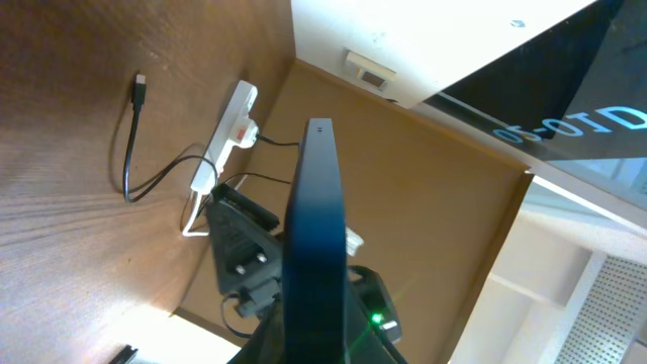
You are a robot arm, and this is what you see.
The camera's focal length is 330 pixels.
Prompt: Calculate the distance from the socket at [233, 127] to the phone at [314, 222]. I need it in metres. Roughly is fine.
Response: 0.51

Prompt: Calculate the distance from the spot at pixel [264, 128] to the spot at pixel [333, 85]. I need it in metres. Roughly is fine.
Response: 0.23

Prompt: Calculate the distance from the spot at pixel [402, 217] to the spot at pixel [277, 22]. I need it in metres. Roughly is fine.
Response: 0.62

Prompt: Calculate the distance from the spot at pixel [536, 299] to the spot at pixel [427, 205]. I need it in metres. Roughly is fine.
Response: 1.80

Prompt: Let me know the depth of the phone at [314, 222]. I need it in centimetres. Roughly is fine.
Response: 6

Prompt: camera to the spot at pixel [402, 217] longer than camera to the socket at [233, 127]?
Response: yes

